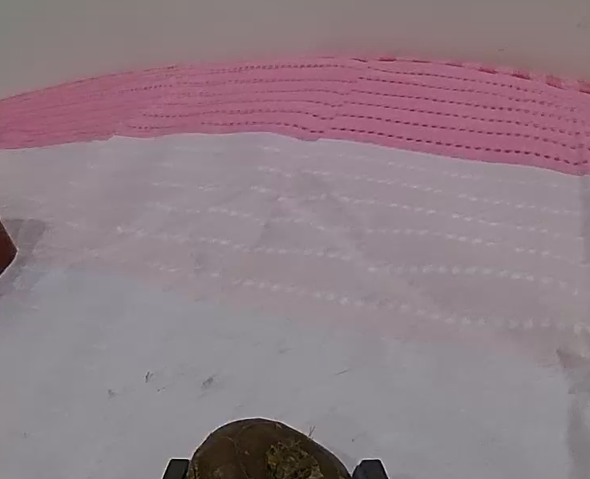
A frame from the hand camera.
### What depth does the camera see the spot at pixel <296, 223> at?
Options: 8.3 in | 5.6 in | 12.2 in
8.3 in

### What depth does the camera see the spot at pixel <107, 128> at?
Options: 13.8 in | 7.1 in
13.8 in

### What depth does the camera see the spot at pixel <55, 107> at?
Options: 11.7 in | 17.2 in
17.2 in

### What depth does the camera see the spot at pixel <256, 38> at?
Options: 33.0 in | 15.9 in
15.9 in

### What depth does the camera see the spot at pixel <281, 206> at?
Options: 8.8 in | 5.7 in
8.8 in

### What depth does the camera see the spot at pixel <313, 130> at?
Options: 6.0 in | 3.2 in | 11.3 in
11.3 in

